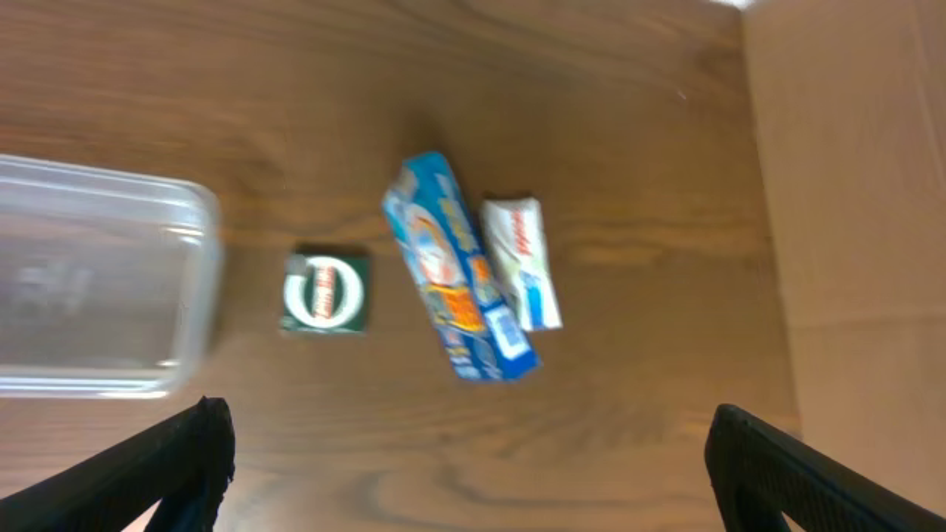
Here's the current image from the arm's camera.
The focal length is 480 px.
Fingertips to the blue box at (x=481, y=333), what's the distance in centimetres? Format: JSON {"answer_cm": 25.2}
